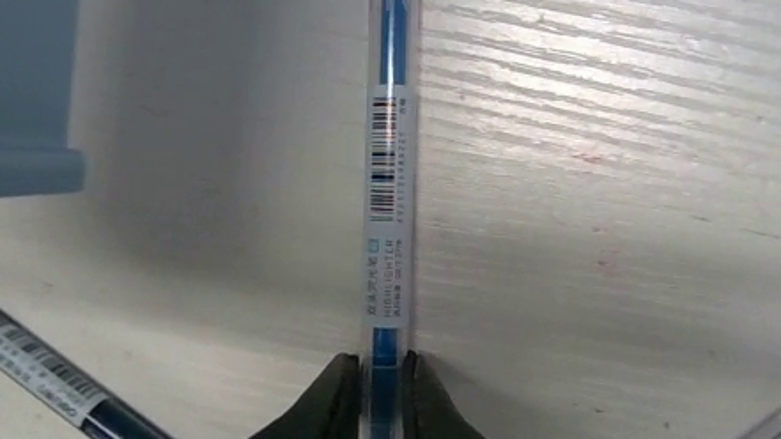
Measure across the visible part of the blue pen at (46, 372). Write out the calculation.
Physical span ≈ 1.0 cm
Opposite edges: (32, 392), (60, 355)
Span in the image = √((60 - 32)² + (392 - 355)²) = 46 px
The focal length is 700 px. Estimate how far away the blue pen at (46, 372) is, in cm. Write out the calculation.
Depth = focal length · physical span / span in the image = 700 · 1.0 / 46 = 15.2 cm
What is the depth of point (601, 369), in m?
0.14
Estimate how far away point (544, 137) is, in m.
0.14
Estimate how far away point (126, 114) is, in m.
0.15
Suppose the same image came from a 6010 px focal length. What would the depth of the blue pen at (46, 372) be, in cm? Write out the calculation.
Depth = focal length · physical span / span in the image = 6010 · 1.0 / 46 = 130.7 cm
